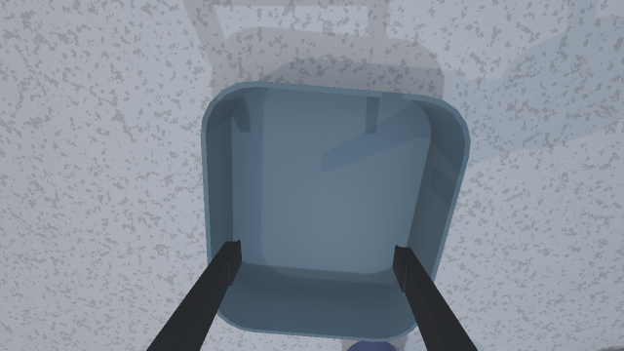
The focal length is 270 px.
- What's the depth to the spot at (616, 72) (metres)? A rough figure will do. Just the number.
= 0.22
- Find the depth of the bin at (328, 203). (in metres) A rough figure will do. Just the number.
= 0.26
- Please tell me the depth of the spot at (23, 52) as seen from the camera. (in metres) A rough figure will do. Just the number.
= 0.22
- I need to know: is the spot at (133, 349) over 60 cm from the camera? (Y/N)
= N
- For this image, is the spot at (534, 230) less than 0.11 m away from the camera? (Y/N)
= N
